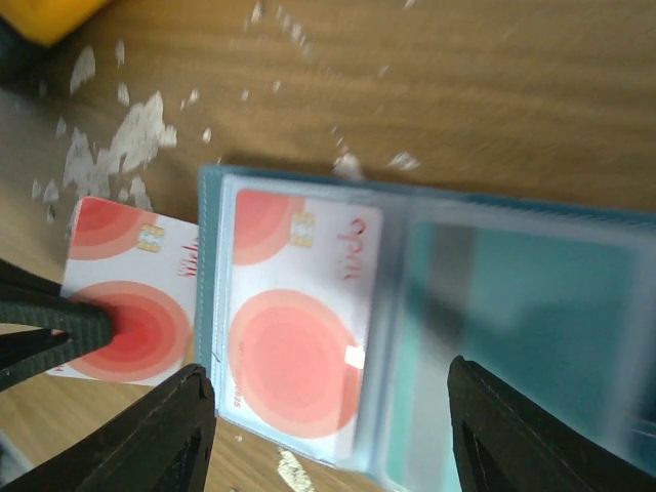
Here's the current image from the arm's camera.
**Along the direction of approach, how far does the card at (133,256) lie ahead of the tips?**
Around 2.8 in forward.

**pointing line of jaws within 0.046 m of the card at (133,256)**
No.

